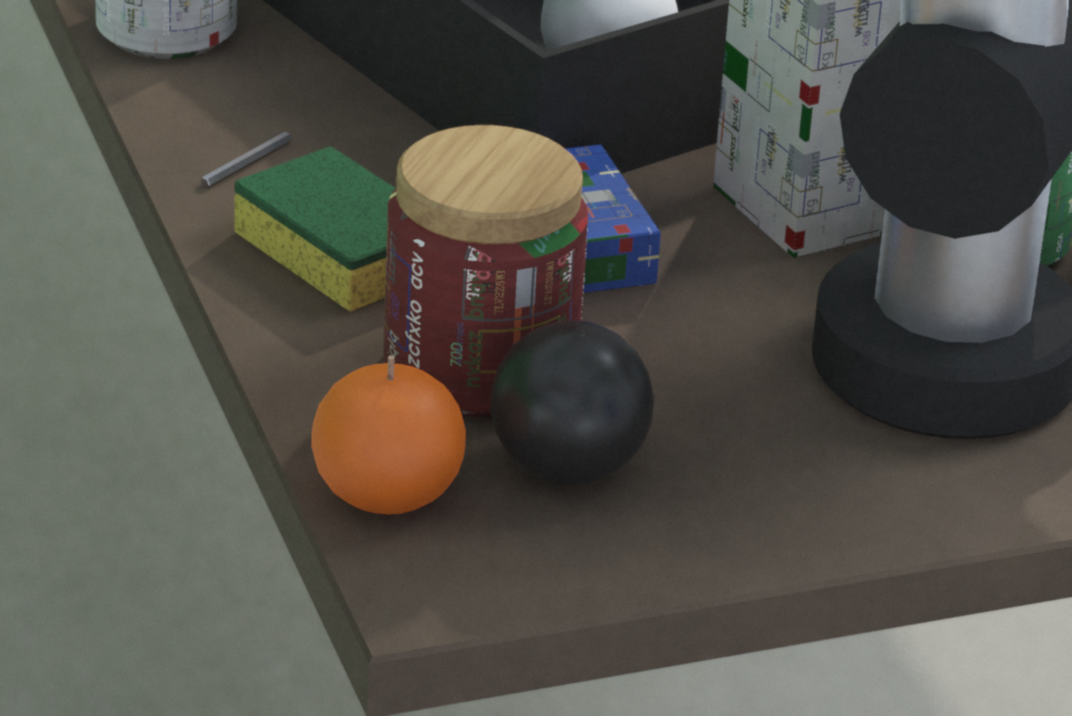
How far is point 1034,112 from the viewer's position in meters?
1.41

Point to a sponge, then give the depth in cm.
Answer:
(320, 223), 156.4 cm

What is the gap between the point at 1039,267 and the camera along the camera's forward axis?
1.55 m

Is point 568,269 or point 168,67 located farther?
point 168,67

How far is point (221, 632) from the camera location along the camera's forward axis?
248.1 centimetres

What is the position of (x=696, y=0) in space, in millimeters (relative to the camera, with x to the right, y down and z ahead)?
(82, -183, 1819)

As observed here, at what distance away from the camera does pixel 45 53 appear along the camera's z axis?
318.7 cm

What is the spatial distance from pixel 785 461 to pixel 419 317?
0.16 metres

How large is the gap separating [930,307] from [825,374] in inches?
2.30

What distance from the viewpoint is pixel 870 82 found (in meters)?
1.43

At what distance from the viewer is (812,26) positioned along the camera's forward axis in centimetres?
155.1

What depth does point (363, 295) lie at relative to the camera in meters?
1.55

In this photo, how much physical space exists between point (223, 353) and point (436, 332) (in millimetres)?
110

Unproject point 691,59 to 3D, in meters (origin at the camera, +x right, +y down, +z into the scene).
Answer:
(0.073, -0.140, 1.662)

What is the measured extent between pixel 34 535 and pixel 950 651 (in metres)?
0.66

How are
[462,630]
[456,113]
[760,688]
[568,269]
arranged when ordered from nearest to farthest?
[462,630]
[568,269]
[456,113]
[760,688]

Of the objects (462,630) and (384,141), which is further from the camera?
(384,141)

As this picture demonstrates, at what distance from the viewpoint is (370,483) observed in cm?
139.8
